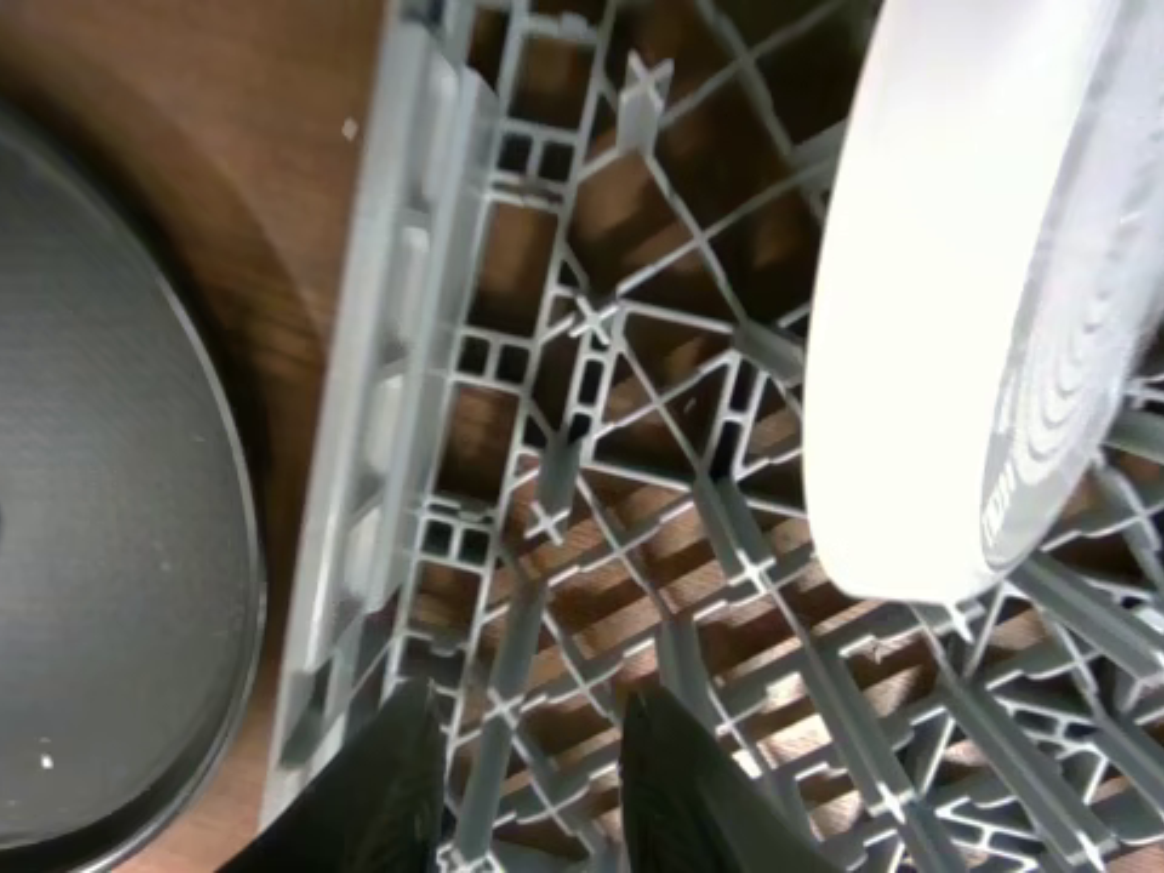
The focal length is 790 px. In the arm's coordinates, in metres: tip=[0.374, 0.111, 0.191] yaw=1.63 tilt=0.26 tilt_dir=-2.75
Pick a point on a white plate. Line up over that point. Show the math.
White plate: at (1000, 289)
Going straight down, the gripper lands at: (579, 440)
Gap right in the image ≈ 0.062 m
Gap up in the image ≈ 0.051 m
Image right, in the arm's axes = (cos(yaw), sin(yaw)) = (cos(1.63), sin(1.63)) = (-0.059, 0.998)
Image up, in the arm's axes = (-sin(yaw), cos(yaw)) = (-0.998, -0.059)
Move = gap right · image right + gap up · image up = 0.062 · (-0.059, 0.998) + 0.051 · (-0.998, -0.059) = (-0.055, 0.059) m
Target = tip + move = (0.374, 0.111) + (-0.055, 0.059) = (0.319, 0.170) m
Distance to move = √((-0.055)² + 0.059²) = 0.081 m
Lined up before the move (within 0.02 m)? 0.081 ≥ 0.02, so no
